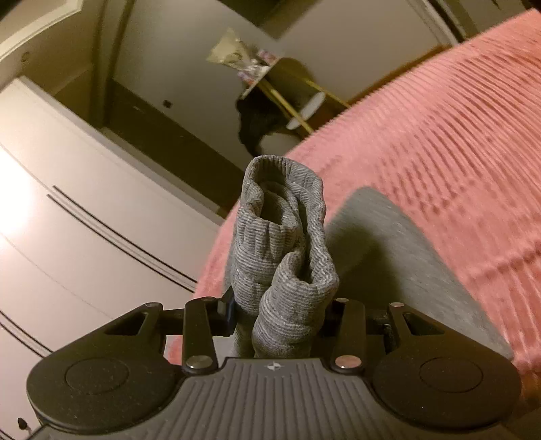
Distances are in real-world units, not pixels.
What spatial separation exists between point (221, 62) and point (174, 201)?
3.473 ft

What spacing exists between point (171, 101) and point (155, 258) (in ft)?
6.074

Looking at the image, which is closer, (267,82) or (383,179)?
(383,179)

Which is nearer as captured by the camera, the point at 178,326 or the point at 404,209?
the point at 178,326

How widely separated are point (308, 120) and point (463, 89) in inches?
61.90

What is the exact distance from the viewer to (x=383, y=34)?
1241 mm

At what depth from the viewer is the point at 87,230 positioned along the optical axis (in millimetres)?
1193

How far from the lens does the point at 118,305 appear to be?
119.2cm

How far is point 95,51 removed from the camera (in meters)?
1.826

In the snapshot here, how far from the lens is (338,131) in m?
0.541

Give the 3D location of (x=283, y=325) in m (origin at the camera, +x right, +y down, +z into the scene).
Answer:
(0.004, 0.034, 0.088)

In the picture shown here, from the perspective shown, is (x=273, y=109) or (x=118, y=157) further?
(x=273, y=109)

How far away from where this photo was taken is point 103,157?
1342 mm

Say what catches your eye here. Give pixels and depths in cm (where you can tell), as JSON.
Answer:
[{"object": "small side table", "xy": [287, 88], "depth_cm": 179.4}, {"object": "pants", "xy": [406, 257]}]

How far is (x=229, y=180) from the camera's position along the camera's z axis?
3.043 metres

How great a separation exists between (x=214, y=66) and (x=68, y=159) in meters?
1.430

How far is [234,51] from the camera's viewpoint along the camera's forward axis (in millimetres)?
1462

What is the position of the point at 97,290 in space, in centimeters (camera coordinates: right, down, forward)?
(-98.3, 33.3, 114.5)
